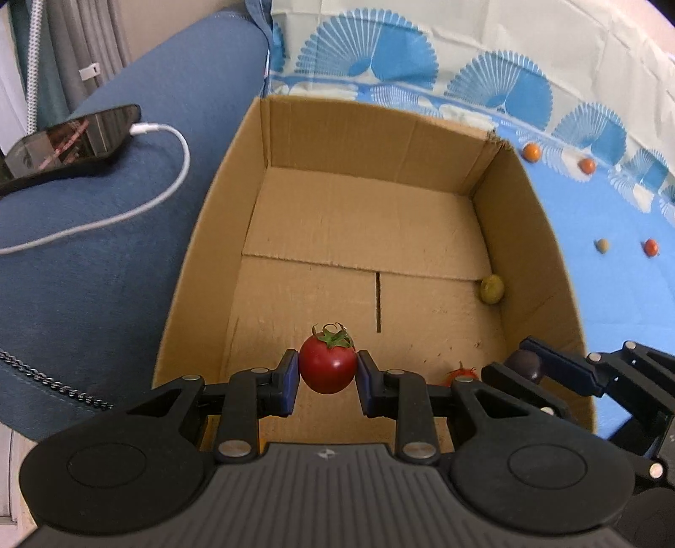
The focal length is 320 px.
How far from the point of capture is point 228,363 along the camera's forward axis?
246 mm

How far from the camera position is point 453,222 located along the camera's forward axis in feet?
1.134

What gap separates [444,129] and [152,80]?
1.060 feet

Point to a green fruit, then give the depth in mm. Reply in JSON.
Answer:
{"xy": [492, 289], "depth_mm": 283}

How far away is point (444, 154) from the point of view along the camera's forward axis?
0.319 meters

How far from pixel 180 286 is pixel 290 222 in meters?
0.173

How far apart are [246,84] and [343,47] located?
0.231m

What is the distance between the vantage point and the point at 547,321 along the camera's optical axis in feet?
0.713

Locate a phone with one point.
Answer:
[72, 141]

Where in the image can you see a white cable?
(169, 190)

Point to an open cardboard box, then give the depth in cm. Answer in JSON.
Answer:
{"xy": [363, 127], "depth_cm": 30.4}

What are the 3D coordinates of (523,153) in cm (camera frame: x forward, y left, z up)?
(47.9, -37.1, 24.5)

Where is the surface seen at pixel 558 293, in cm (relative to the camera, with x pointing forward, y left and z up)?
(20.7, -18.8, -1.0)

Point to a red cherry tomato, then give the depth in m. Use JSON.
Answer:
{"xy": [328, 368], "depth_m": 0.129}

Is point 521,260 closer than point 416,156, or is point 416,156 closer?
point 521,260

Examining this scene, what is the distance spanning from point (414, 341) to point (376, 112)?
23.0 centimetres

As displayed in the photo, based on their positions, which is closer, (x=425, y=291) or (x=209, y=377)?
(x=209, y=377)

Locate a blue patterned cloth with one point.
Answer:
[625,295]

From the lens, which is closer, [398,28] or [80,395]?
[80,395]

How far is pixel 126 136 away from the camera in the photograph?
0.176 meters

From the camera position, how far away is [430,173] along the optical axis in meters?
0.347

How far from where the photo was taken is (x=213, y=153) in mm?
278

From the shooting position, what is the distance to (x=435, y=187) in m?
0.365
